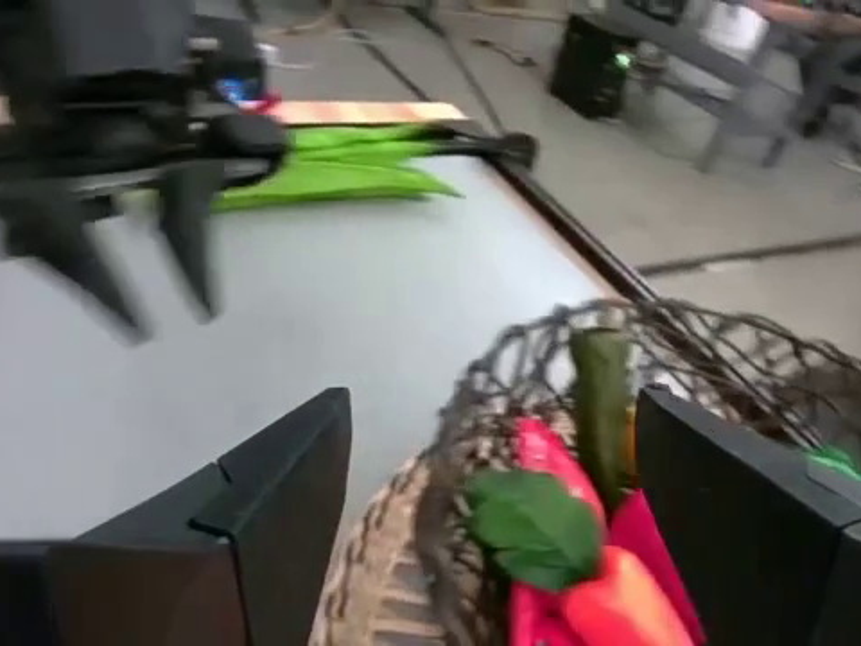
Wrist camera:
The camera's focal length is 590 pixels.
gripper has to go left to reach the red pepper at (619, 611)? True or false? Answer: false
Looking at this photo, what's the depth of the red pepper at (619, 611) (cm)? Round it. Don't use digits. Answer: twenty-three centimetres
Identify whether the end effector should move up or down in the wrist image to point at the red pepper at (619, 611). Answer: down
